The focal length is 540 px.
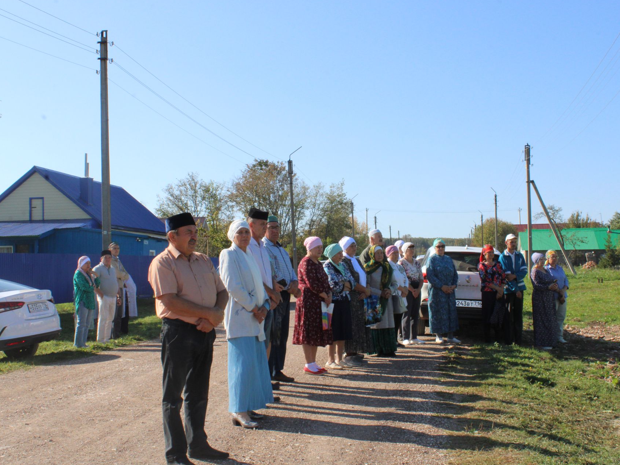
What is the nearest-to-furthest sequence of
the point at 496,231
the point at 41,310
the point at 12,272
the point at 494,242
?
the point at 41,310 → the point at 12,272 → the point at 496,231 → the point at 494,242

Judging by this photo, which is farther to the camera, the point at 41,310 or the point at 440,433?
the point at 41,310

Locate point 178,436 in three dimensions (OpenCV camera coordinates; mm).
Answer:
(-971, 1498, 3953)

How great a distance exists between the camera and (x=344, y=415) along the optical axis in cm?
531

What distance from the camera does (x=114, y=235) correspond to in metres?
27.0

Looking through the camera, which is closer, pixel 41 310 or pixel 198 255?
pixel 198 255

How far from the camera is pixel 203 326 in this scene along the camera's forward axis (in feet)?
13.6

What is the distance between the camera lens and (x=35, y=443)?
4540 mm

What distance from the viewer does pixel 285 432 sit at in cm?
477

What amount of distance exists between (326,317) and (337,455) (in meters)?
2.97

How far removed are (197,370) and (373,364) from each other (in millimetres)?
4330

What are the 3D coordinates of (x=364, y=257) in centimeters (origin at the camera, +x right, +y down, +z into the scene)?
(92, 43, 912)

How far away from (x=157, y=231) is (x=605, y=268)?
28543 millimetres

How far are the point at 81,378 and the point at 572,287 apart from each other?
21.5 m

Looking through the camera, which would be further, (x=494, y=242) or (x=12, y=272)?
(x=494, y=242)

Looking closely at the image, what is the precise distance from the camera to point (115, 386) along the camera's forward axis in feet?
21.9

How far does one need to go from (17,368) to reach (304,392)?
14.9ft

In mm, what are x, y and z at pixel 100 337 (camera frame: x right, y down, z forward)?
(-4066, 2037, 10414)

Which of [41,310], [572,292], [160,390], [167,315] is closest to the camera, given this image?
[167,315]

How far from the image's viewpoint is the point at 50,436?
4708 mm

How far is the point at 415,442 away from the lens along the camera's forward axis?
14.7ft

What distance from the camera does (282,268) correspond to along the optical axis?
21.7 ft

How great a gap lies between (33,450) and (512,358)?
6.58 meters
